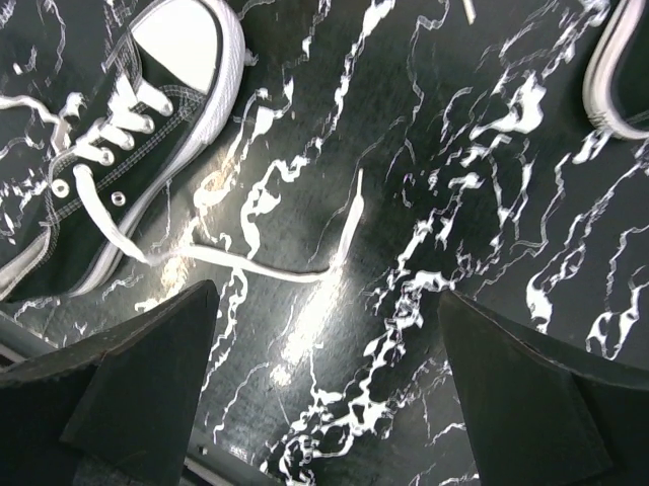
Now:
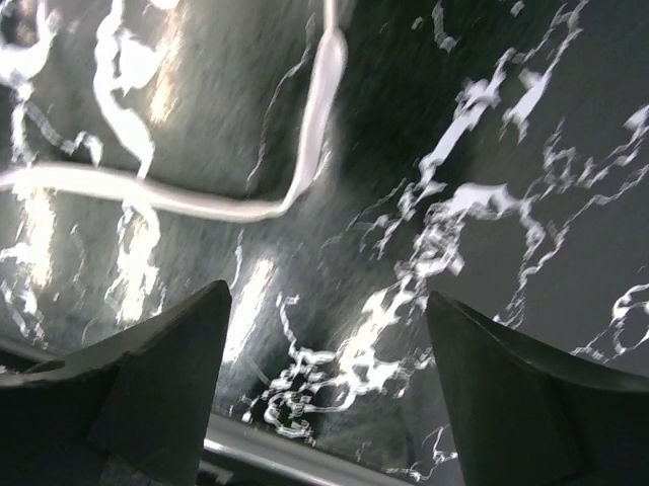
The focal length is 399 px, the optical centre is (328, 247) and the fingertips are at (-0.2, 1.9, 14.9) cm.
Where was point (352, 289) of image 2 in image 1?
[357, 338]
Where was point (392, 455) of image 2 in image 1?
out of view
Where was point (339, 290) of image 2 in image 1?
[349, 338]
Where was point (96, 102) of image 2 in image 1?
[239, 218]
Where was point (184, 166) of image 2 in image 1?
[273, 254]
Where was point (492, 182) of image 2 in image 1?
[433, 270]
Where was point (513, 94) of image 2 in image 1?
[438, 227]
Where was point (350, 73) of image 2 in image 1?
[365, 213]
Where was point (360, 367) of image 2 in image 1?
[358, 406]
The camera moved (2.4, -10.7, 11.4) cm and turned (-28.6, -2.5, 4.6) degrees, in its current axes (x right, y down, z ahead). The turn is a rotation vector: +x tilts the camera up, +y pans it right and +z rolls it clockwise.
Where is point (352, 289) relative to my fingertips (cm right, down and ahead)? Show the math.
In image 1: (357, 338)
Lens distortion: small
Corrected for the turn = (357, 338) rotated by (28.6, 2.5, -4.6) degrees = (375, 131)
Disparity in y = 131 − 289 = -158 px
Pixels from centre = 131 − 247 = -116 px
Depth = (focal length × move down − pixels from centre × move ahead) ÷ disparity = (399 × (-10.7) − (-116) × 11.4) ÷ (-158) = (-4269.3 − (-1322.4)) ÷ (-158) = -2946.9 ÷ (-158) = 18.7 cm
Right of the camera = (x − centre x) × depth ÷ focal length = (352 − 328) × 18.7 ÷ 399 = 1.1 cm
Down from the camera = (y − centre y) × depth ÷ focal length = (289 − 247) × 18.7 ÷ 399 = 2.0 cm
Offset = (right, down, depth) − fingertips = (1.1, 2.0, 18.7) − (-0.2, 1.9, 14.9) = (1.3, 0.1, 3.8) cm
If I closed now, would that point be between the fingertips? no
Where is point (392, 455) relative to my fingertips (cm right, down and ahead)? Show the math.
In image 1: out of view, so can't triangulate
Depth ≈ 26.9 cm
Right of the camera ≈ 4.4 cm
Down from the camera ≈ 14.2 cm
Offset = (right, down, depth) − fingertips = (4.4, 14.2, 26.9) − (-0.2, 1.9, 14.9) = (4.6, 12.3, 12.0) cm
If I closed now, would that point be between the fingertips? no
